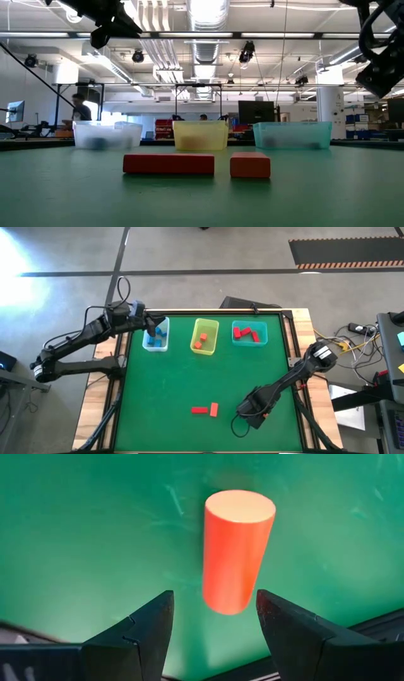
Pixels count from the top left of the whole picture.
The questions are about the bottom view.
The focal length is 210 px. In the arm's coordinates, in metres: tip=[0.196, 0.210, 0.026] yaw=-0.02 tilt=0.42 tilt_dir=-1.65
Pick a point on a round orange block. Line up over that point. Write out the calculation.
Round orange block: pixel (237, 549)
Where the gripper would land: (220, 590)
Error right in the image ~ 0.006 m
Error up in the image ~ 0.028 m
Image right, in the arm's axes = (cos(yaw), sin(yaw)) = (cos(-0.02), sin(-0.02)) = (1.000, -0.020)
Image up, in the arm's axes = (-sin(yaw), cos(yaw)) = (0.020, 1.000)
Move = error right * image right + error up * image up = 0.006 * (1.000, -0.020) + 0.028 * (0.020, 1.000) = (0.007, 0.028) m
Goal = tip + move = (0.196, 0.210) + (0.007, 0.028) = (0.203, 0.238) m
Length of the move = sqrt(0.007**2 + 0.028**2) = 0.029 m
Lined up before moving (within 0.02 m)? 0.029 >= 0.02, so no
